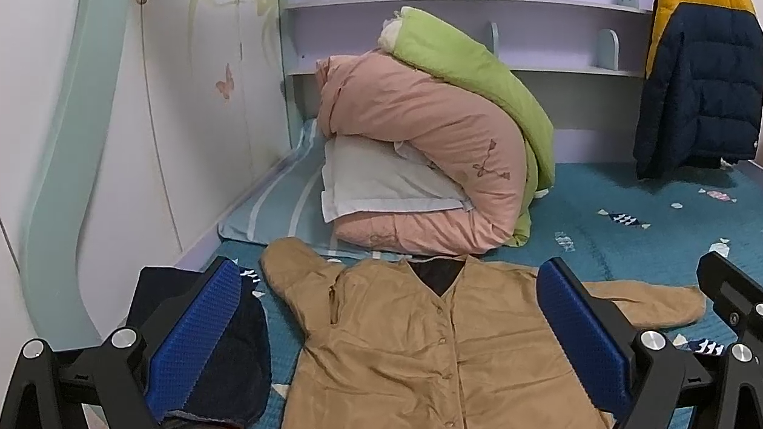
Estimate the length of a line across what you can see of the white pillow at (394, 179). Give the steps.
Real size ≈ 17.5 cm
Edge pixels: (391, 144), (397, 213)
Size in the image = √((397 − 391)² + (213 − 144)²) = 69 px
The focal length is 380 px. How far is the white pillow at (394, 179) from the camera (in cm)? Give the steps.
Depth = focal length × real size ÷ size in the image = 380 × 17.5 ÷ 69 = 96.4 cm
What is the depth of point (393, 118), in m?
0.896
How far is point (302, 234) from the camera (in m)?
0.953
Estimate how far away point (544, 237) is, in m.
0.988
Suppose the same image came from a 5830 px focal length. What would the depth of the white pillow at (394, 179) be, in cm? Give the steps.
Depth = focal length × real size ÷ size in the image = 5830 × 17.5 ÷ 69 = 1478.6 cm
